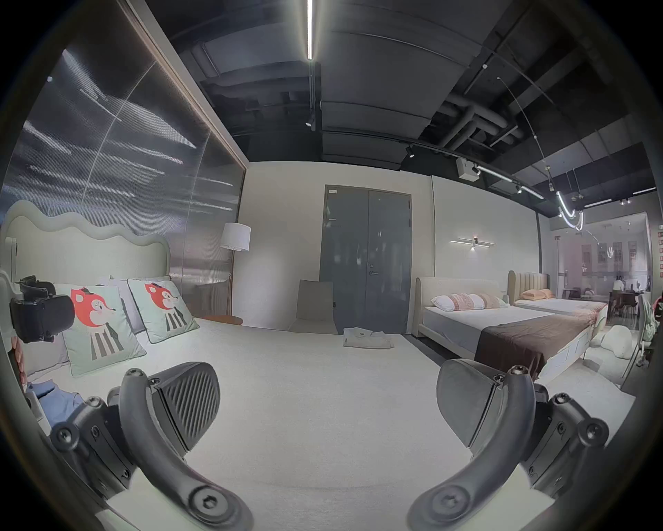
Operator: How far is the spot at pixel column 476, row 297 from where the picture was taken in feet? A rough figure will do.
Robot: I'd say 8 feet.
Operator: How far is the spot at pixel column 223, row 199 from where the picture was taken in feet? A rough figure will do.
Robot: I'd say 8 feet.
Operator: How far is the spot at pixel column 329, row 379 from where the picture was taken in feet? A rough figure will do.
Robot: I'd say 2 feet.
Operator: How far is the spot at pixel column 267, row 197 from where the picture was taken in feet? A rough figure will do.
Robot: I'd say 10 feet.
